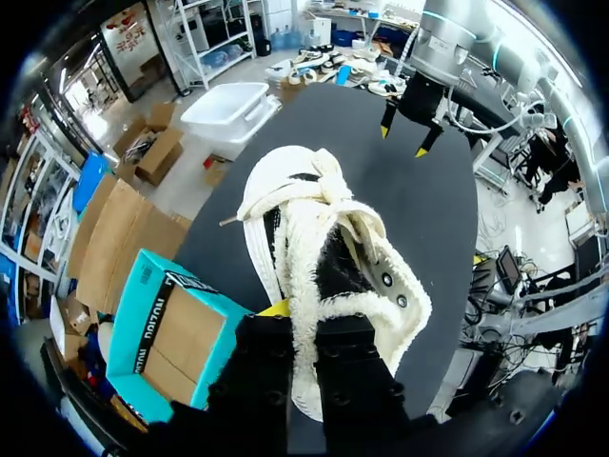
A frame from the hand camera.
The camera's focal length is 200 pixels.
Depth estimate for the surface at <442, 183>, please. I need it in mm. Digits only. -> 463
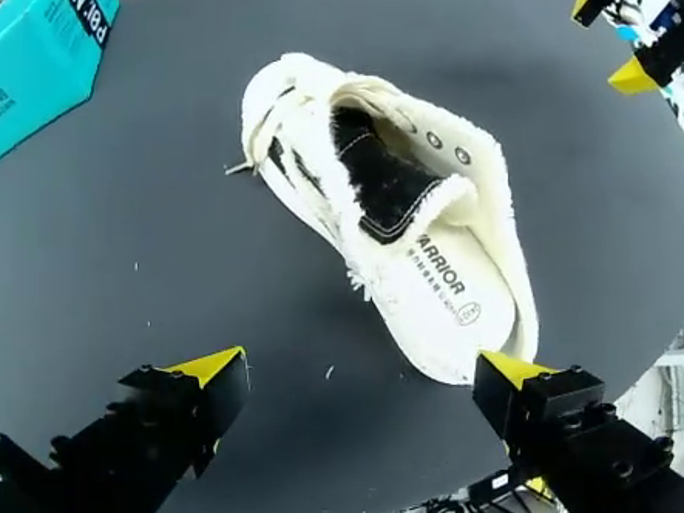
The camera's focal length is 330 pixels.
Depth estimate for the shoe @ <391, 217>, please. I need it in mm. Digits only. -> 137
